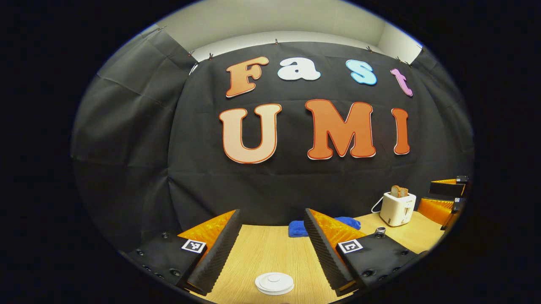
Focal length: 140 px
| the spot at (355, 118) range from camera | 523 mm |
| front-most of the spot at (167, 173), the spot at (206, 61) | the spot at (167, 173) |
| the spot at (199, 79) distance to camera | 671 mm |
| the spot at (324, 222) depth estimate | 108 mm |
| the spot at (345, 233) depth (from camera) | 80 mm |
| distance from camera to the spot at (299, 177) | 597 mm |
| point-to-point distance the spot at (299, 177)–the spot at (167, 173) | 697 mm |
